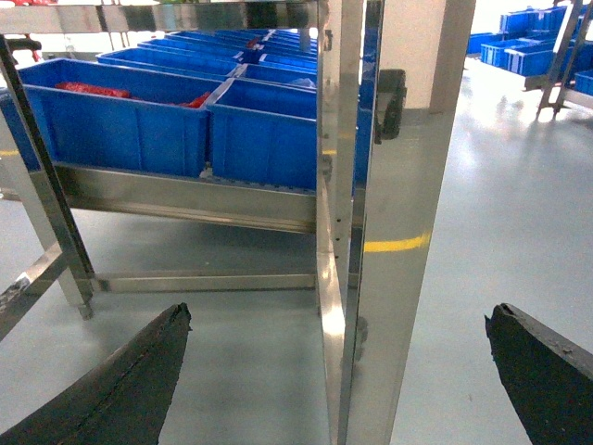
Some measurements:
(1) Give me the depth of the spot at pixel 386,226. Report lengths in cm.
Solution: 20.1 centimeters
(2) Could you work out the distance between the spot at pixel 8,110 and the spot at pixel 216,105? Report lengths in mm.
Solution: 373 millimeters
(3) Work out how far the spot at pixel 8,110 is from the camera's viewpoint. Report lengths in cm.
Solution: 65.8 centimeters
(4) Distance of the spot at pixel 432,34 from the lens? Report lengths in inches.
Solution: 5.9 inches
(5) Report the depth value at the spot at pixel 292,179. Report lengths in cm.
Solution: 91.6 centimeters
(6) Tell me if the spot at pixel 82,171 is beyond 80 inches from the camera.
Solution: nope
